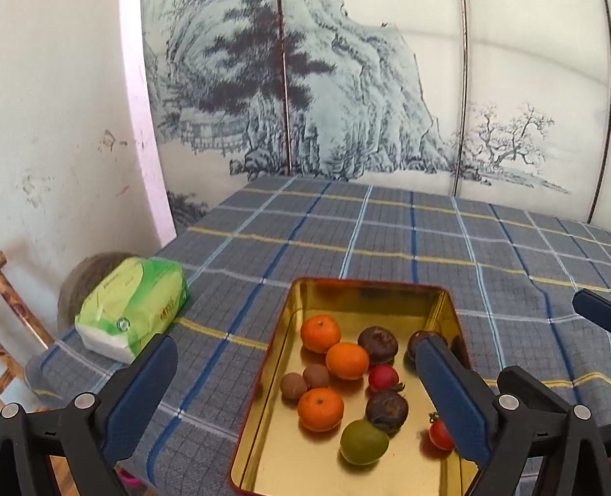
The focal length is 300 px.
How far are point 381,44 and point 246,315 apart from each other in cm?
72.9

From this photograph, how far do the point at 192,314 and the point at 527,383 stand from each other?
1.154 ft

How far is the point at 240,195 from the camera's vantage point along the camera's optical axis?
713 mm

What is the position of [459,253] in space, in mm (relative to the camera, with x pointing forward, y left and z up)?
(465, -260, -9)

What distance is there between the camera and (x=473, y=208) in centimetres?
62.8

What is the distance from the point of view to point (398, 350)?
28.7 cm

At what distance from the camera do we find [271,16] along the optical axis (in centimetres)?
64.9

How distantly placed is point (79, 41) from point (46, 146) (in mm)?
356

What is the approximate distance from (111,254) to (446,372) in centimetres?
111.7

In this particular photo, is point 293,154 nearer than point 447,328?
No

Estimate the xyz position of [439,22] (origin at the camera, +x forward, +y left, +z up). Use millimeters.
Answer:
(571, -355, 588)

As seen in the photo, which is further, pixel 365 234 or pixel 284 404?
pixel 365 234

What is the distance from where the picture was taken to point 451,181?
0.789 metres

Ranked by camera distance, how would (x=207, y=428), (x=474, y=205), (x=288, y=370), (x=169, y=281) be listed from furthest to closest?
(x=474, y=205) → (x=169, y=281) → (x=288, y=370) → (x=207, y=428)

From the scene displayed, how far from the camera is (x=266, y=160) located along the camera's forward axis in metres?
0.894

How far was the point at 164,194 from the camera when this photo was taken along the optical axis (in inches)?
41.41

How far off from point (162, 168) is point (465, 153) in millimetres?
1007

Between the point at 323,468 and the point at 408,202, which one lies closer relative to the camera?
the point at 323,468

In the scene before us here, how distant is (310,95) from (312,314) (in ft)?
2.116

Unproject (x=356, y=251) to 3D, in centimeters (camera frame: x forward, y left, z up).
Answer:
(47.9, -8.2, -0.6)

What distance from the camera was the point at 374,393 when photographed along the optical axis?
0.774ft

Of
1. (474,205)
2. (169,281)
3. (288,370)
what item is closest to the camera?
(288,370)

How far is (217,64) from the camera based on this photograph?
2.471 feet
